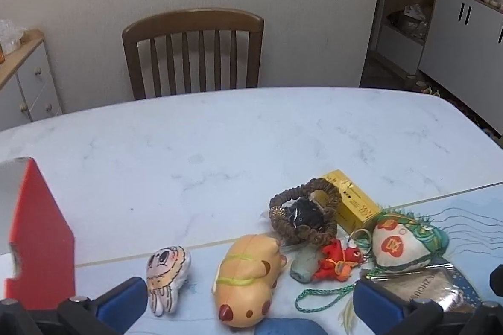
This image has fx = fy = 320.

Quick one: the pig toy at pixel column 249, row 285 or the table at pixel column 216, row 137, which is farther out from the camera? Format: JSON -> {"result": "table"}
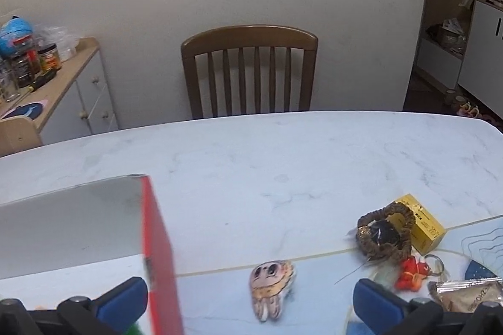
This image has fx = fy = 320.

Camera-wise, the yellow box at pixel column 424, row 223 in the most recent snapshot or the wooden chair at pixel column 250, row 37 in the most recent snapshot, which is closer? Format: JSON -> {"result": "yellow box"}
